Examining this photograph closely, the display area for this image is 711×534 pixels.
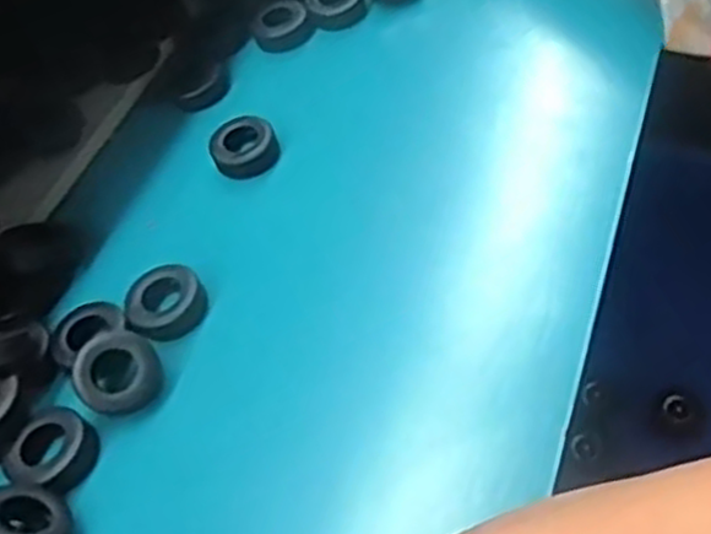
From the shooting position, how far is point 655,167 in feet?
2.01

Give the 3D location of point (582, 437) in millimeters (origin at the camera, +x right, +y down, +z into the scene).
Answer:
(161, 120, 612)

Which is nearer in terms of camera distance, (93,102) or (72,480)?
(72,480)

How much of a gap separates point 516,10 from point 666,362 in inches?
10.74

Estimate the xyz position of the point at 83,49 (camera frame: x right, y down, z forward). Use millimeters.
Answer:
(-172, -139, 574)

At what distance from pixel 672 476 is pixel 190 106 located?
1.230 ft

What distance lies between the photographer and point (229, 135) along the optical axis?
509mm

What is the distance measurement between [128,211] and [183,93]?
0.09m

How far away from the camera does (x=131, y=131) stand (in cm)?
54.6

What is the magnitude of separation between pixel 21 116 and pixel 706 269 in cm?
47.7

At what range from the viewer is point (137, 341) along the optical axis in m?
0.43

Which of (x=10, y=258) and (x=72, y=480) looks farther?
(x=10, y=258)

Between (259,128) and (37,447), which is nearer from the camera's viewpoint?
(37,447)

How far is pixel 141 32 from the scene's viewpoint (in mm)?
582

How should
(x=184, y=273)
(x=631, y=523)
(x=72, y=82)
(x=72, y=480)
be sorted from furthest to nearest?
(x=72, y=82), (x=184, y=273), (x=72, y=480), (x=631, y=523)

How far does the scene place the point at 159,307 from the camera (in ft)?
1.48

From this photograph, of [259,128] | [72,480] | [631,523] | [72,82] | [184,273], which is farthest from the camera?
[72,82]

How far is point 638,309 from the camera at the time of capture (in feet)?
2.02

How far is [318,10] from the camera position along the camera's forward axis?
0.57m

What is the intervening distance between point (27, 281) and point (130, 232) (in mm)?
56

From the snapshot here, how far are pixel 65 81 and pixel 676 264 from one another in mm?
432

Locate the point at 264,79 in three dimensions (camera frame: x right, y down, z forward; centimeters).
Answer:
(-5.6, -11.7, 54.8)

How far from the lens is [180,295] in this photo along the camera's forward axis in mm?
453
